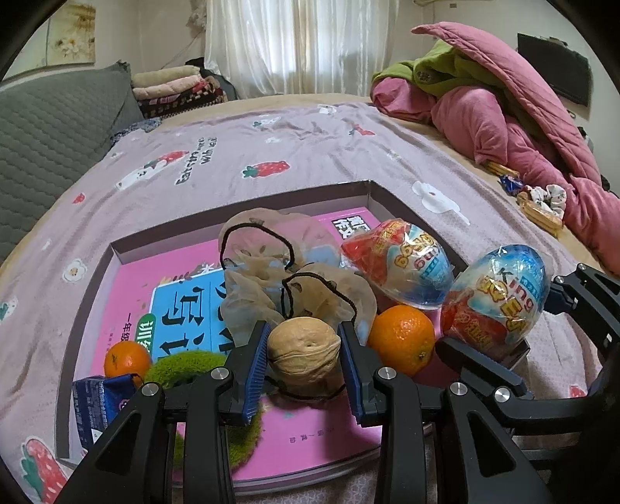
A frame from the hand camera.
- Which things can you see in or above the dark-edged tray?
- I can see a walnut, orange fruits, egg-shaped wrapped treats, a sheer beige scrunchie, a fuzzy green item, a dark blue packet and a pink book.
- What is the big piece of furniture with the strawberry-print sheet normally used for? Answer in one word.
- Sleeping
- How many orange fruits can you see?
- There are two orange fruits.
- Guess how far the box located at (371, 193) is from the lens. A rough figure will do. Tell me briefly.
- 25 cm, roughly.
